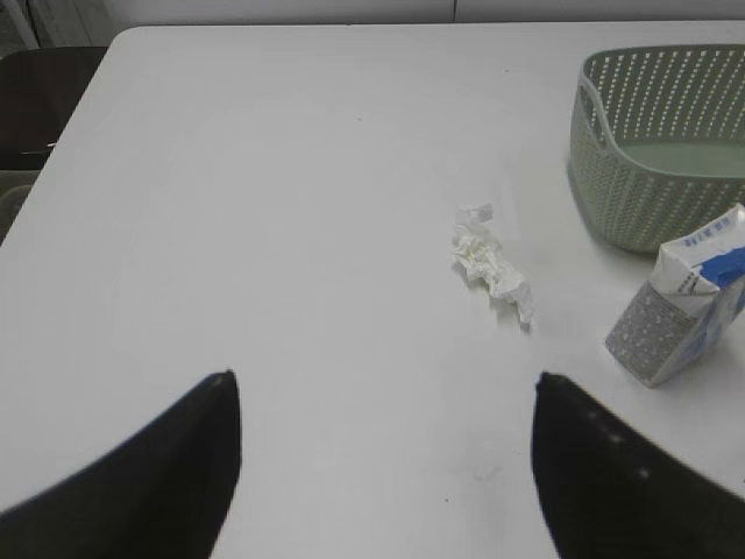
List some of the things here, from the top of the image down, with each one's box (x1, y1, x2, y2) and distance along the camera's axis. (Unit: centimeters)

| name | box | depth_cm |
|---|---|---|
| green plastic basket | [570, 44, 745, 252] | 52.3 |
| crumpled white tissue | [453, 204, 533, 327] | 42.0 |
| blue and white carton | [606, 204, 745, 387] | 30.6 |

